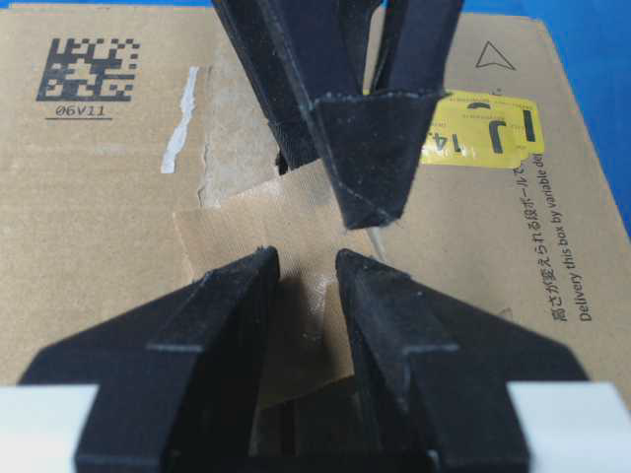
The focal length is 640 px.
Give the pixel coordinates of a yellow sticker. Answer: (x=483, y=127)
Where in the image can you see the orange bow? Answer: can't see any orange bow
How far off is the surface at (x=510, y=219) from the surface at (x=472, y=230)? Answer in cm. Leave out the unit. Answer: 1.3
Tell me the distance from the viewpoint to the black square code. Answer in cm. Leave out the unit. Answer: 21.2
